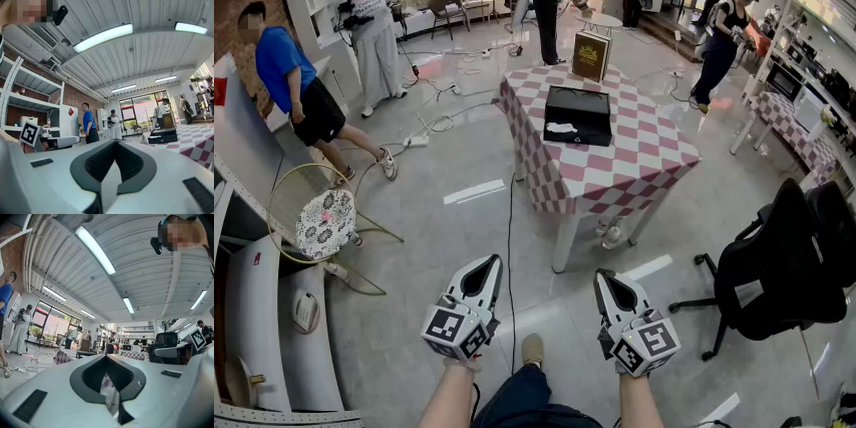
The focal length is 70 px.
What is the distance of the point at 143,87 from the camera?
4.423m

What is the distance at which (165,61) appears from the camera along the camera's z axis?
2.032 m

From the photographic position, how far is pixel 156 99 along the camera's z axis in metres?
4.231

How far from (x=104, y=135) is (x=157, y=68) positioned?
4.187 meters

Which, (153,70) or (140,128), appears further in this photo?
(140,128)

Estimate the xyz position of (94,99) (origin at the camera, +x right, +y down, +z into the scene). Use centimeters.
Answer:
(-77.5, -45.3, 429.6)

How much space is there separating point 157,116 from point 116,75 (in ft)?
7.606

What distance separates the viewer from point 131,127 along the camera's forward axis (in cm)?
466.1

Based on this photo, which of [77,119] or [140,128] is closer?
[77,119]

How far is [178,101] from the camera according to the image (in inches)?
126.60

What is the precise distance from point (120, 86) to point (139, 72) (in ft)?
4.943

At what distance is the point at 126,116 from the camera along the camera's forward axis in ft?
15.911

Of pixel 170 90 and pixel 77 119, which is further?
pixel 170 90

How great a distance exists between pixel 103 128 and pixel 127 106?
2.273 meters

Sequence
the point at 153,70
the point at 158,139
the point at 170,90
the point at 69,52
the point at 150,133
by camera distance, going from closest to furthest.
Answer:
the point at 158,139 → the point at 150,133 → the point at 69,52 → the point at 153,70 → the point at 170,90

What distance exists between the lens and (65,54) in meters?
1.667

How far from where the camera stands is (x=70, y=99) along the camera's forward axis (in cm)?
258.4

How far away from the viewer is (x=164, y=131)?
0.546 m

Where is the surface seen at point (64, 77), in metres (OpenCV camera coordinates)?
(-1.395, -0.934, 2.089)

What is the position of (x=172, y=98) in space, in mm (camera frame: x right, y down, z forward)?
(4249, -480, 3557)

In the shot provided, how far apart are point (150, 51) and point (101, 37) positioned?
5.544 feet

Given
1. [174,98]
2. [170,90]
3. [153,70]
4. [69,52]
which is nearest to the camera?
[69,52]

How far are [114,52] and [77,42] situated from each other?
109.2 cm
